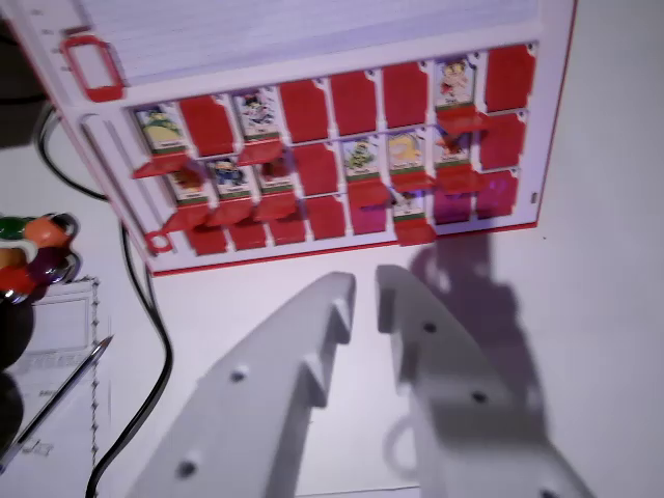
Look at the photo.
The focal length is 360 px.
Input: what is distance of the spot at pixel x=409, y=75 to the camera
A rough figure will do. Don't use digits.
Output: twenty-two centimetres
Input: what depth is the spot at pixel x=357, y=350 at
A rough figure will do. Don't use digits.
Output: twenty-eight centimetres
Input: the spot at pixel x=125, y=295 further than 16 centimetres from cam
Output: yes
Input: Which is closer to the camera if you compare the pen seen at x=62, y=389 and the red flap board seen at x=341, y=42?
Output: the red flap board
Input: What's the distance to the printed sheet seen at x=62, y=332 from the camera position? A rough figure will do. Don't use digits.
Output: thirty centimetres
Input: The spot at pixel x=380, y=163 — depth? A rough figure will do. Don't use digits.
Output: twenty-five centimetres
